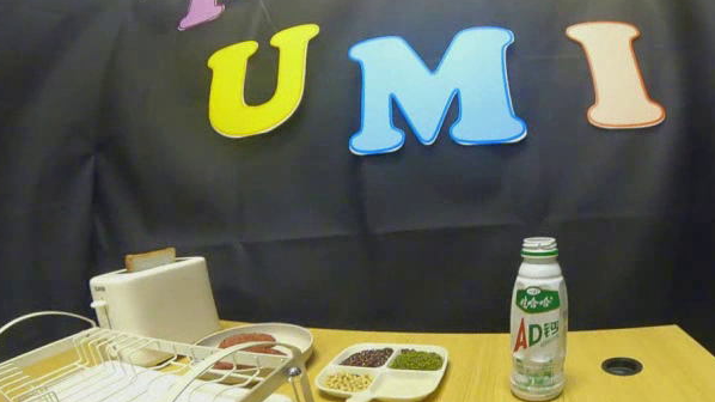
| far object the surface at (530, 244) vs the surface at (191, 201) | The surface at (191, 201) |
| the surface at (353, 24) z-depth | 83 centimetres |
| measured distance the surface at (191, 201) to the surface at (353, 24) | 59 centimetres |
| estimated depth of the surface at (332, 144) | 81 centimetres |
